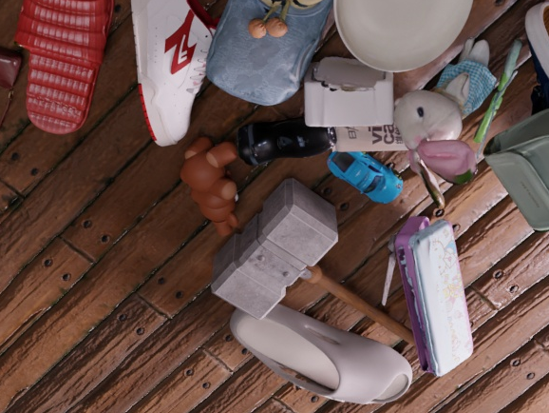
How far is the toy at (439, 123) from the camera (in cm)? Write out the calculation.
Edge pixels: (485, 40), (439, 207)
Real size ≈ 19.9 cm
Size in the image = √((485 − 439)² + (207 − 40)²) = 173 px
Focal length ≈ 870 px
Depth = focal length × real size ÷ size in the image = 870 × 19.9 ÷ 173 = 100.1 cm
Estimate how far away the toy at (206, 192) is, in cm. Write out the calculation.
Edge pixels: (221, 142), (221, 235)
Real size ≈ 11.8 cm
Size in the image = 235 − 142 = 93 px
Depth = focal length × real size ÷ size in the image = 870 × 11.8 ÷ 93 = 110.4 cm
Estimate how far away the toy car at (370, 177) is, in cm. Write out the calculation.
Edge pixels: (331, 152), (398, 196)
Real size ≈ 10.1 cm
Size in the image = √((398 − 331)² + (196 − 152)²) = 80 px
Depth = focal length × real size ÷ size in the image = 870 × 10.1 ÷ 80 = 109.8 cm
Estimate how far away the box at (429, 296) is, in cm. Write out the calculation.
Edge pixels: (419, 216), (449, 371)
Real size ≈ 20.6 cm
Size in the image = √((449 − 419)² + (371 − 216)²) = 158 px
Depth = focal length × real size ÷ size in the image = 870 × 20.6 ÷ 158 = 113.4 cm
